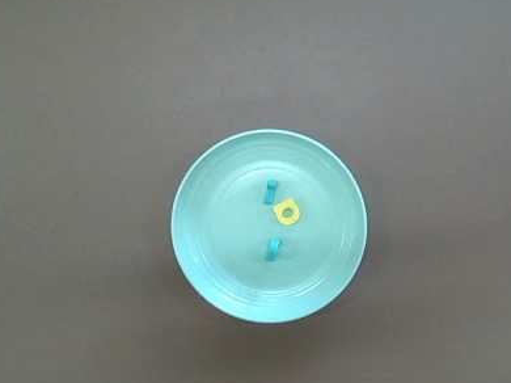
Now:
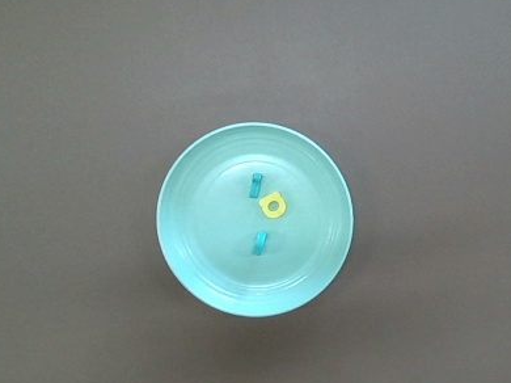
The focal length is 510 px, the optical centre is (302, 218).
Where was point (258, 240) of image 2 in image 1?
[272, 246]
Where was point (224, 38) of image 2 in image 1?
[242, 45]
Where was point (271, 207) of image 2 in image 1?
[286, 214]
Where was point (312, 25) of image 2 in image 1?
[330, 34]
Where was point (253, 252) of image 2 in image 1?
[266, 258]
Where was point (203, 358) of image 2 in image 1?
[213, 363]
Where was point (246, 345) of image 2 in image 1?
[257, 351]
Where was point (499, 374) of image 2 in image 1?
out of view
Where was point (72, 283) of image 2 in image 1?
[84, 286]
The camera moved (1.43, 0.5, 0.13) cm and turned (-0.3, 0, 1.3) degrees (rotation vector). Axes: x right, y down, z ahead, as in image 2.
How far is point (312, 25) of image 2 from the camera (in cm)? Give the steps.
Same point in image 1: (330, 34)
Lens distortion: small
Without the rotation = (330, 34) rotated by (0.3, 0, -1.3) degrees = (326, 30)
Disparity in x = 326 - 312 = 14 px
Pixels from centre = 326 - 302 = 24 px
Depth = (focal length * move right - pixels from centre * move ahead) / disparity = (510 * 1.43 - 24 * 0.13) / 14 = (729.3 - 3.12) / 14 = 726.18 / 14 = 51.9 cm
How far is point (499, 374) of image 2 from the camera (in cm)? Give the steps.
Same point in image 1: out of view, so can't triangulate
Depth ~ 57.1 cm
